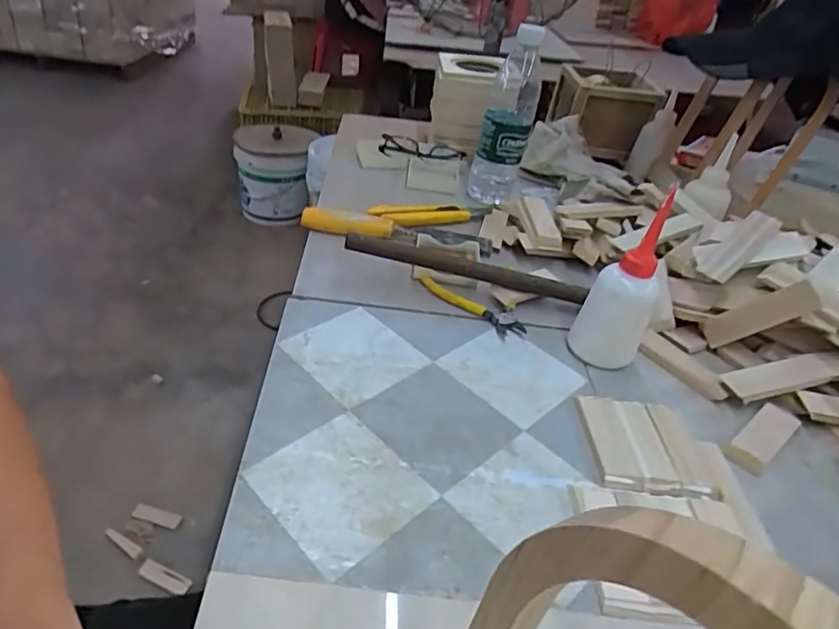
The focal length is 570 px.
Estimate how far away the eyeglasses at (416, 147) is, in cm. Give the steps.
Edge pixels: (379, 143), (465, 157)
Real size ≈ 13.5 cm
Apparent size = sqrt((465 - 379)^2 + (157 - 143)^2) = 87 px
Depth = focal length * real size / apparent size = 570 * 13.5 / 87 = 88.4 cm
